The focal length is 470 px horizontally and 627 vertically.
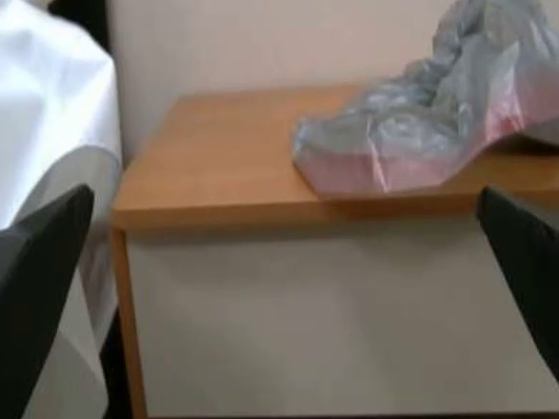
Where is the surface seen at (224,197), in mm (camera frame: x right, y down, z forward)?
(-41, -7, 339)

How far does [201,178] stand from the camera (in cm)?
37.1

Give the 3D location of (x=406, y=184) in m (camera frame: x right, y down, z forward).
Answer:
(0.072, -0.011, 0.274)

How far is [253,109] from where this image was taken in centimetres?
55.2

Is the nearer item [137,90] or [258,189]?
[258,189]

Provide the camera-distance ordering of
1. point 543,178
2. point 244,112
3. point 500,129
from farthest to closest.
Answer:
point 244,112, point 543,178, point 500,129

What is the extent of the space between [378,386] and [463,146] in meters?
0.180

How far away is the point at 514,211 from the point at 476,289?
0.268 metres

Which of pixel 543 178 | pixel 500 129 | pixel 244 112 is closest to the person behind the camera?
pixel 500 129

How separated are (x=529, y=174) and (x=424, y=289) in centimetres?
9.5

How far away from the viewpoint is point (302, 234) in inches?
13.55

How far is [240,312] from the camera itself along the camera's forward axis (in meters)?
0.365

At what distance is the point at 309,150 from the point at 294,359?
5.03 inches

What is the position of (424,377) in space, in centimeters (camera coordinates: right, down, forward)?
(11.4, 10.0, 38.4)

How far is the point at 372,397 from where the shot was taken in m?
0.389

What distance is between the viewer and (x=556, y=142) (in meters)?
0.370

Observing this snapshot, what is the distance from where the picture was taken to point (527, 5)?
344mm

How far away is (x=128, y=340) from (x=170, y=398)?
0.176 ft

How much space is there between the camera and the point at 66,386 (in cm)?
16.8

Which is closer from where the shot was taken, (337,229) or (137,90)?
(337,229)

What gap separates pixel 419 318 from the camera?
0.367 meters

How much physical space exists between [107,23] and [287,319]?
0.420 meters

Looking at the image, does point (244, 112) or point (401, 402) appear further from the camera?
point (244, 112)
